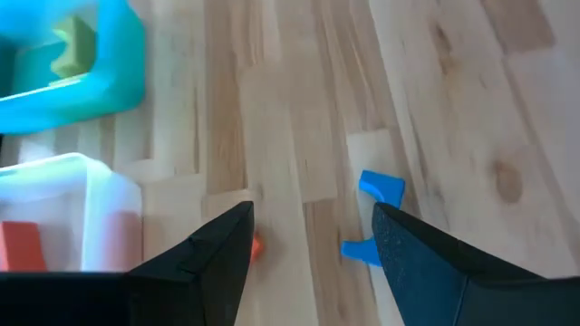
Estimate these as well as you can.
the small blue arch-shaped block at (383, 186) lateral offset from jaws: 5 cm to the right
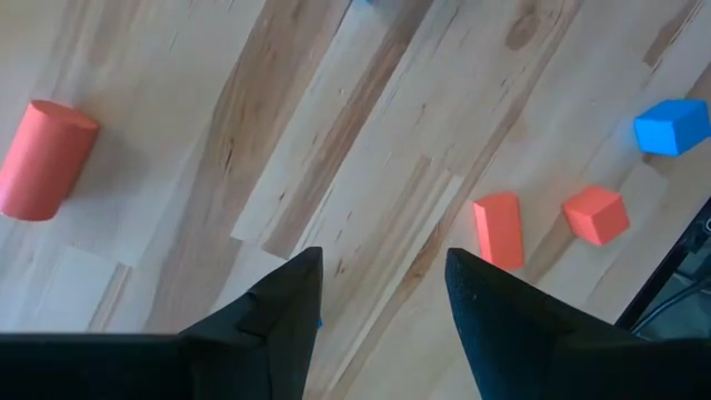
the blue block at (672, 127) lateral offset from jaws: 21 cm to the right
